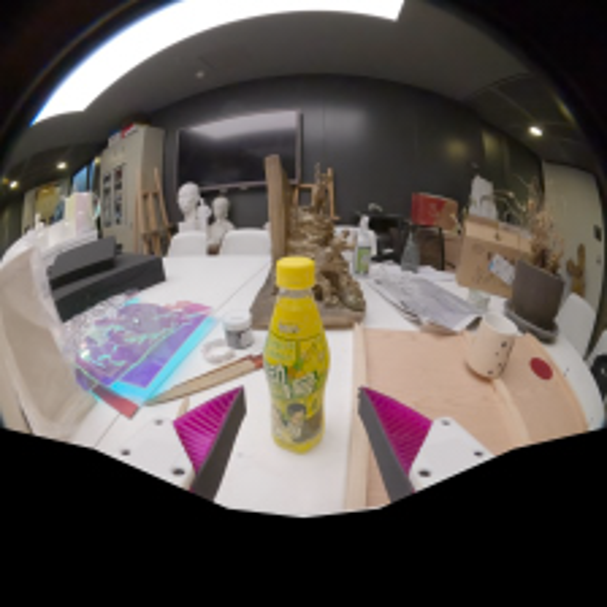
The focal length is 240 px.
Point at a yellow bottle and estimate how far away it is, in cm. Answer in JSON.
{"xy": [296, 353], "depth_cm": 19.3}
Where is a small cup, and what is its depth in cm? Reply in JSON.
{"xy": [489, 348], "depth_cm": 31.0}
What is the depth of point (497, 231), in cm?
68.5
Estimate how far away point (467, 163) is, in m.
1.894
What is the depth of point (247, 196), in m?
2.397
